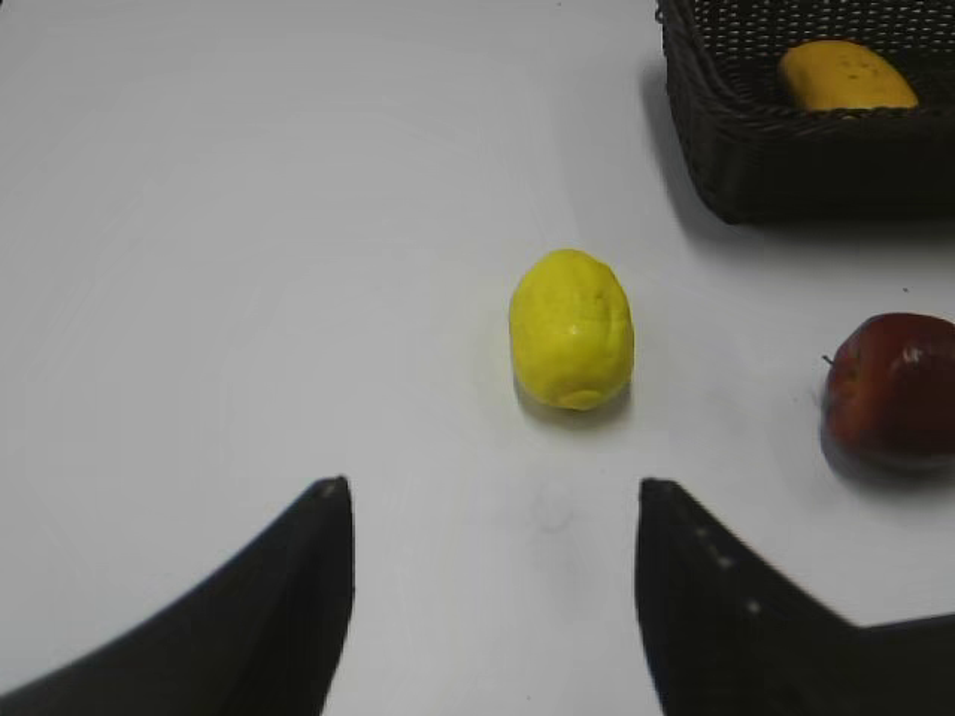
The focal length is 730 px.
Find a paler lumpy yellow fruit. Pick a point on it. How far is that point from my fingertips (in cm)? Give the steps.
Where the fingertips would meet: at (495, 535), depth ≈ 12.0 cm
Paler lumpy yellow fruit: at (572, 327), depth ≈ 29.1 cm
Ahead = object depth − fingertip depth = 29.1 − 12.0 = 17.1 cm
Right of the fingertips ≈ 3.4 cm
Down from the fingertips ≈ -3.6 cm
Distance = √(ahead² + right² + down²) = √(17.1² + 3.4² + (-3.6)²) = 17.8 cm
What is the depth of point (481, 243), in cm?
41.9
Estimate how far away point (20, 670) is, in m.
0.28
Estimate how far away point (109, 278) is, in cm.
40.4
